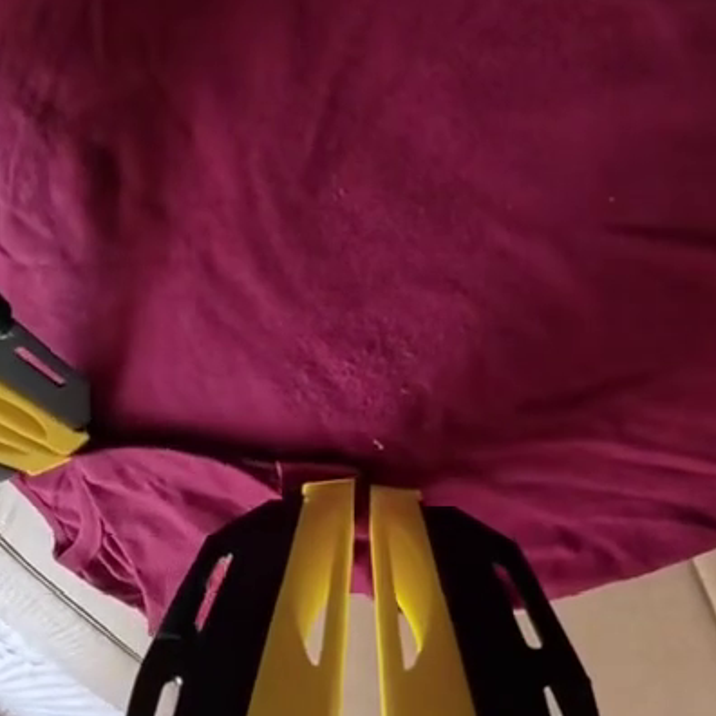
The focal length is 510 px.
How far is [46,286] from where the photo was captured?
312 mm

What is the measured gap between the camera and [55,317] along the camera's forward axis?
0.324 m

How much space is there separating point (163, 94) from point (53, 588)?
68.4 centimetres

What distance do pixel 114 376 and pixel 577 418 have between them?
29.6 cm

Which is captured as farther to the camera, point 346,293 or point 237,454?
point 237,454

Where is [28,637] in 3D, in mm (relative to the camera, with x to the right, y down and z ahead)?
(-683, 527, 792)

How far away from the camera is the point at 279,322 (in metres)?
0.277

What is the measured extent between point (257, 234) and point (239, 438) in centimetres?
13.9

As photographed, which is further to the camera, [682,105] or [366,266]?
[366,266]

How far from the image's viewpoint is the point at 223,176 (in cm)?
24.5

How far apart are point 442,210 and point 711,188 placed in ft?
0.377

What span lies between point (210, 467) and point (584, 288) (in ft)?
0.847

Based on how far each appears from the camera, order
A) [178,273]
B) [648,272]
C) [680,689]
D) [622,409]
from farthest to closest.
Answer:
1. [680,689]
2. [178,273]
3. [622,409]
4. [648,272]

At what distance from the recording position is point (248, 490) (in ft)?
1.104

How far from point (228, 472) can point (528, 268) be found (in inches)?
9.08

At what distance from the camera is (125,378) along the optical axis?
0.333 m

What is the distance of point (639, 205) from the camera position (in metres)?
0.194

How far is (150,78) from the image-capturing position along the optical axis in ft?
0.750

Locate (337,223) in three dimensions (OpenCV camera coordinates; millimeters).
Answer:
(-9, -64, 241)

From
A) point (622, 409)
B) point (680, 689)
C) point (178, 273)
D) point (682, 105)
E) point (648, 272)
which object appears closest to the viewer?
point (682, 105)

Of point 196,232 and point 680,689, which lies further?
point 680,689

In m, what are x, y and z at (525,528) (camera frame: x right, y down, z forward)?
(0.103, 0.100, 0.287)

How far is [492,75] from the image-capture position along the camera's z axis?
0.625ft
